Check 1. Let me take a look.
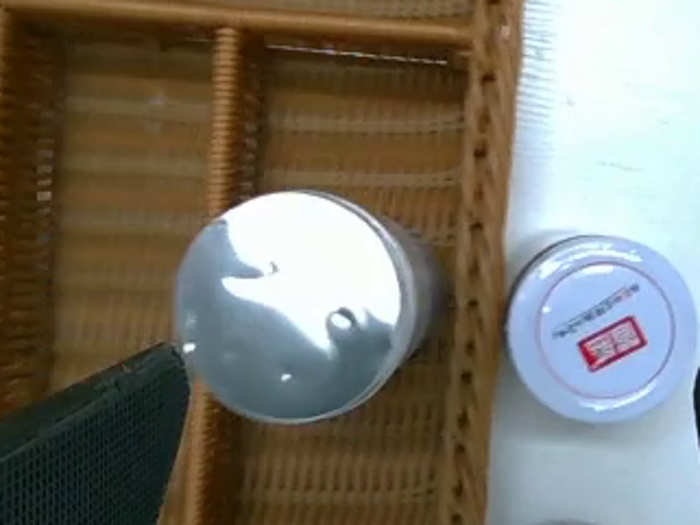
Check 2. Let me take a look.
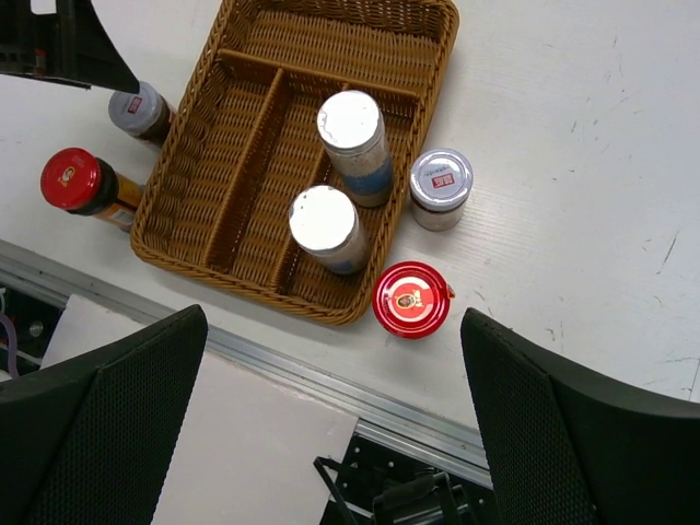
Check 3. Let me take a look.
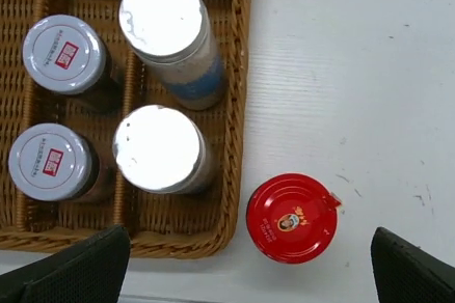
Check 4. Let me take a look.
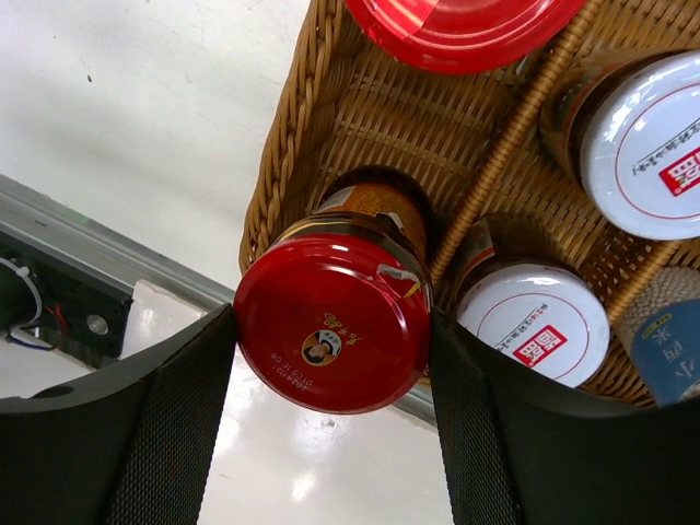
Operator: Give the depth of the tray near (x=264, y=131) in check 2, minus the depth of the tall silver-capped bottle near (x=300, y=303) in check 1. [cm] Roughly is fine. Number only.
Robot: 30
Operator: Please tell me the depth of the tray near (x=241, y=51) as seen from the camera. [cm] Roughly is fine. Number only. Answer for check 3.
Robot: 37
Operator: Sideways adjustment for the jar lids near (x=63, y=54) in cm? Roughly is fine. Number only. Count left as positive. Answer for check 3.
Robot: 16
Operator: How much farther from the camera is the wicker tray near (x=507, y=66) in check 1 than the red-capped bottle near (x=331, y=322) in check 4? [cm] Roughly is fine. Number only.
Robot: 17
